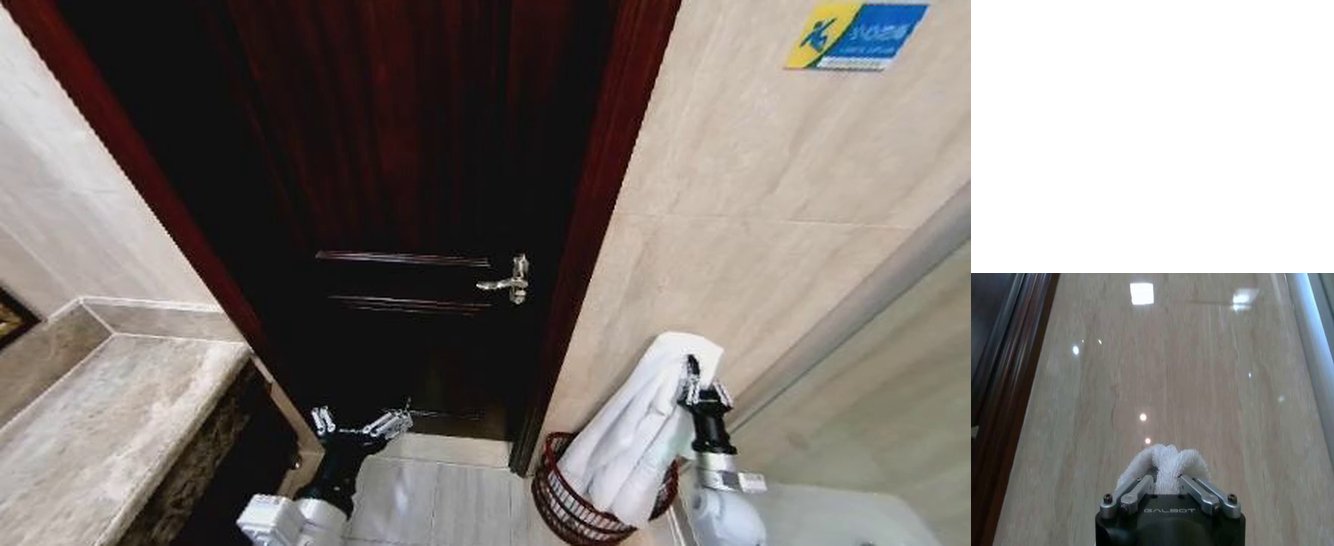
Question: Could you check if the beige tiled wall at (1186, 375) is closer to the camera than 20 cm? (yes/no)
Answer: No

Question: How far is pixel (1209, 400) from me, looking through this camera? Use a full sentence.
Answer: From the look of it, pixel (1209, 400) is 31.6 cm from the camera.

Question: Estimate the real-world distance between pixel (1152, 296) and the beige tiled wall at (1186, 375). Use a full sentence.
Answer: The beige tiled wall at (1186, 375) lies at a distance from pixel (1152, 296) of about 16.2 cm.

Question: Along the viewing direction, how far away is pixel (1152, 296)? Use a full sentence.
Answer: The range from the camera to pixel (1152, 296) is 39.8 cm.

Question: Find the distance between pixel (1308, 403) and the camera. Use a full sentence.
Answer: In this image, the depth of pixel (1308, 403) is roughly 31.1 cm.

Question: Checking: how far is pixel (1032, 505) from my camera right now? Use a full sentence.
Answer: From the look of it, pixel (1032, 505) is 26.8 cm from the camera.

